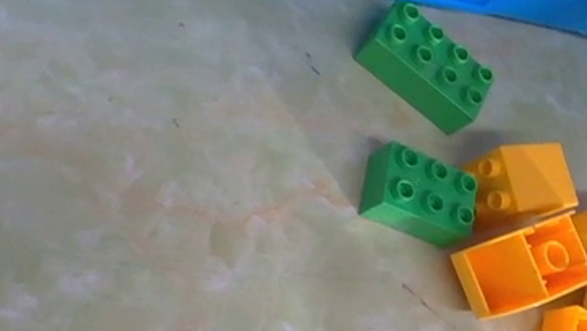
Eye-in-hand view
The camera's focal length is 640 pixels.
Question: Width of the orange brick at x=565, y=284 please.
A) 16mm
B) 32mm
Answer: B) 32mm

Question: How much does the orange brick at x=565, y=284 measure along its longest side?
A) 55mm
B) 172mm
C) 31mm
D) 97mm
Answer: A) 55mm

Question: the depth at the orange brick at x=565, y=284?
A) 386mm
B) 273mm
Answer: B) 273mm

